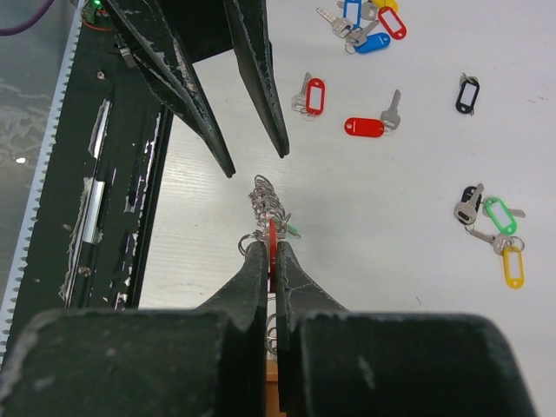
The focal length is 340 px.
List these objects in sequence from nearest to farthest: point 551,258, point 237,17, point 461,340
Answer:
point 461,340
point 237,17
point 551,258

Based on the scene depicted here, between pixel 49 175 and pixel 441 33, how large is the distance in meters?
0.515

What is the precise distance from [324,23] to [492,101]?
0.236 m

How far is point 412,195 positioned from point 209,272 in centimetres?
25.1

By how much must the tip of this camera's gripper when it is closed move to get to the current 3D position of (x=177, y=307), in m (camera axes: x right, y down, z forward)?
(-0.106, 0.089, 0.216)

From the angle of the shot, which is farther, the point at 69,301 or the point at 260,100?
the point at 69,301

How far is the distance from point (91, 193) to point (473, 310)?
17.74 inches

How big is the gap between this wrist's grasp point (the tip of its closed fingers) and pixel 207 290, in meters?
0.244

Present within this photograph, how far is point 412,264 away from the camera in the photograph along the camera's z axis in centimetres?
38.7

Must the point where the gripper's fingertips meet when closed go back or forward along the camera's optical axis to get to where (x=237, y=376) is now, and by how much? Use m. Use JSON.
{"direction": "back", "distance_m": 0.107}

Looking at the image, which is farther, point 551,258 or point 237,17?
point 551,258

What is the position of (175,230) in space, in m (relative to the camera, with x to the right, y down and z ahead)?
(-0.114, 0.024, 0.379)

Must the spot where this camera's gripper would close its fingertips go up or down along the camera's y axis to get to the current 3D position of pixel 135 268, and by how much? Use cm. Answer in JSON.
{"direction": "down", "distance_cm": 4.7}

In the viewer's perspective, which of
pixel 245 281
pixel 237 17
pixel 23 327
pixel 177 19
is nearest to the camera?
pixel 245 281

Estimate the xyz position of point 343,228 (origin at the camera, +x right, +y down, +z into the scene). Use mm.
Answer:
(75, 22, 389)

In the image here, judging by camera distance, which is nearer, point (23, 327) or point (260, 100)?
point (260, 100)

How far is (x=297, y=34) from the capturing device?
430 mm

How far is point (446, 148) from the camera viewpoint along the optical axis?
0.413 m

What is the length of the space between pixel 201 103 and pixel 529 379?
44.9 centimetres

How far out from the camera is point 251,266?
11.1 cm

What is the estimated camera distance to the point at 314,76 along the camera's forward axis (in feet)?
1.379

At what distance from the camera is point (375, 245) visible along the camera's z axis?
0.388m

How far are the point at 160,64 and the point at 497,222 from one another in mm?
410

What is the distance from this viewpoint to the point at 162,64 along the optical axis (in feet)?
0.458

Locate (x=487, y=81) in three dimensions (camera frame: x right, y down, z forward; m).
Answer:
(0.270, -0.165, 0.432)

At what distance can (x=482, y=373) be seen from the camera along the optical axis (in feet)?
0.102

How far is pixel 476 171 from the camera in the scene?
16.15 inches
